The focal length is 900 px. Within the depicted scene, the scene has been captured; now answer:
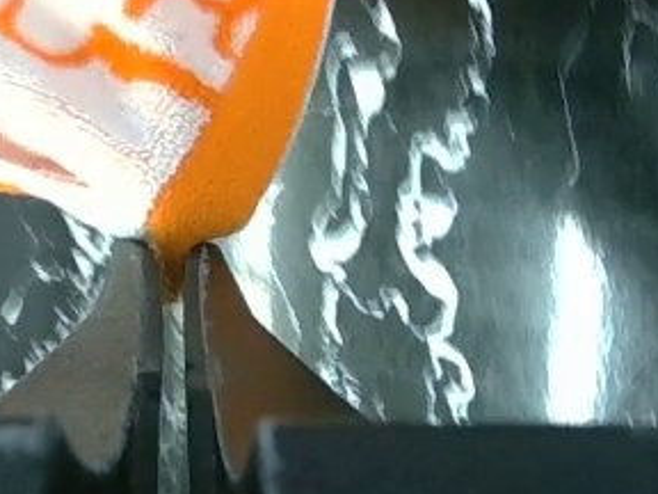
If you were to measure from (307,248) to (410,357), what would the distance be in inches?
2.62

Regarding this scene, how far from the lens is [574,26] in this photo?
36.3cm

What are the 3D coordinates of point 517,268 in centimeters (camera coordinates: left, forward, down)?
(-7.8, 39.6, 0.8)

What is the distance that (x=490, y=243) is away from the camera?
0.396 m

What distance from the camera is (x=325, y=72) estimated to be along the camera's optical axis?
393mm

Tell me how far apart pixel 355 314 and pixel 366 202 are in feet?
0.174

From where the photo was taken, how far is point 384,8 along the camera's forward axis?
37.9 cm

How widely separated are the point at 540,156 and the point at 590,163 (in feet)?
0.063

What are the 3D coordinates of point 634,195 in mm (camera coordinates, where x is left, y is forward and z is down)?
(-119, 376, -22)

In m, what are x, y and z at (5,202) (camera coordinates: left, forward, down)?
(0.171, 0.457, -0.023)

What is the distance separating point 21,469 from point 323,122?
1.218ft

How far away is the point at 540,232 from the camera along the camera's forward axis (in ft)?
1.277

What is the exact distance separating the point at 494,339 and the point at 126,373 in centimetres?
33.2

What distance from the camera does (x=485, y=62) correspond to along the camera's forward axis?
0.375 meters

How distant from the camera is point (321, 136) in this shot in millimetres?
402

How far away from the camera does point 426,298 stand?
41.0cm

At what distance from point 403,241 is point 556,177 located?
6.9 centimetres

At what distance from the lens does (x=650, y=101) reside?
0.364 metres
